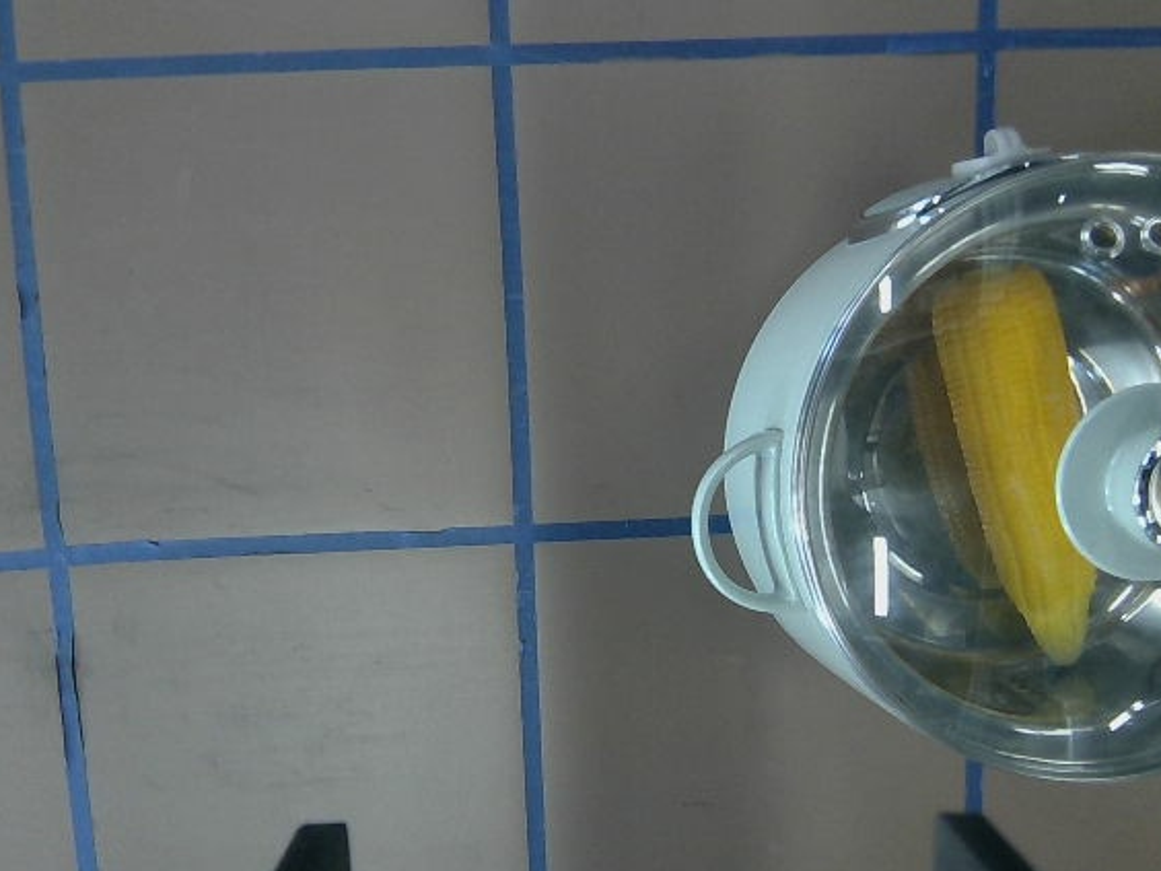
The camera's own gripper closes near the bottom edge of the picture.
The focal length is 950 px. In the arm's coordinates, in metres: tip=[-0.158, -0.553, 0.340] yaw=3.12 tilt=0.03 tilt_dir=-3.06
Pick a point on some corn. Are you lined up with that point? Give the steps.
Corn: pixel (999, 334)
Spot straight below the gripper: (567, 541)
Gap right in the picture: about 0.179 m
Gap up in the picture: about 0.100 m
Picture right, in the arm's axes = (cos(yaw), sin(yaw)) = (cos(3.12), sin(3.12)) = (-1.000, 0.022)
Picture up, in the arm's axes = (-sin(yaw), cos(yaw)) = (-0.022, -1.000)
Move = gap right * picture right + gap up * picture up = 0.179 * (-1.000, 0.022) + 0.100 * (-0.022, -1.000) = (-0.181, -0.096) m
Target = tip + move = (-0.158, -0.553) + (-0.181, -0.096) = (-0.339, -0.649) m
Distance to move = sqrt((-0.181)^2 + (-0.096)^2) = 0.205 m
Lined up (within 0.02 m)? 0.205 >= 0.02, so no
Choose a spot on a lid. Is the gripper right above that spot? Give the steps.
Lid: pixel (1003, 505)
Spot straight below the gripper: (567, 541)
Gap right in the picture: about 0.189 m
Gap up in the picture: about 0.026 m
Picture right, in the arm's axes = (cos(yaw), sin(yaw)) = (cos(3.12), sin(3.12)) = (-1.000, 0.022)
Picture up, in the arm's axes = (-sin(yaw), cos(yaw)) = (-0.022, -1.000)
Move = gap right * picture right + gap up * picture up = 0.189 * (-1.000, 0.022) + 0.026 * (-0.022, -1.000) = (-0.190, -0.022) m
Target = tip + move = (-0.158, -0.553) + (-0.190, -0.022) = (-0.348, -0.575) m
Distance to move = sqrt((-0.190)^2 + (-0.022)^2) = 0.191 m
Lined up (within 0.02 m)? 0.191 >= 0.02, so no
